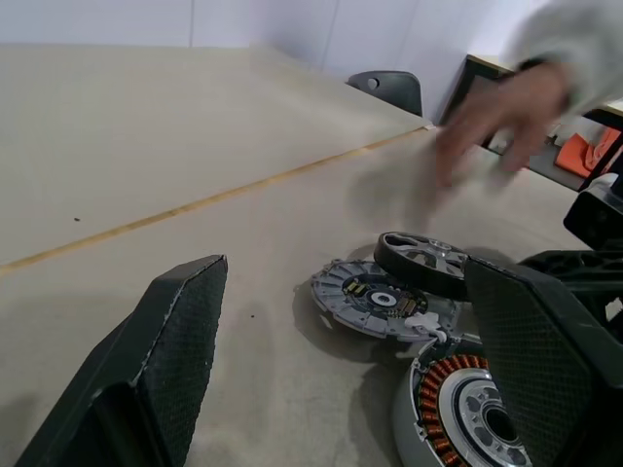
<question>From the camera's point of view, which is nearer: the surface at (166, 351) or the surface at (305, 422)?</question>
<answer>The surface at (166, 351)</answer>
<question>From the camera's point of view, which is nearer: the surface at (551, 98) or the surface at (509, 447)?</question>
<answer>The surface at (509, 447)</answer>
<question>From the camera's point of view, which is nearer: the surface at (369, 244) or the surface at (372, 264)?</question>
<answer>The surface at (372, 264)</answer>
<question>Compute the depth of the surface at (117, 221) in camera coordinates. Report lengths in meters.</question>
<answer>0.244 meters</answer>
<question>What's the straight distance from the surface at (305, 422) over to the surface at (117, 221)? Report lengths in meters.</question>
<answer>0.172 meters</answer>
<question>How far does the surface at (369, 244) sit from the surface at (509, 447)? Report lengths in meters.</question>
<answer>0.162 meters</answer>
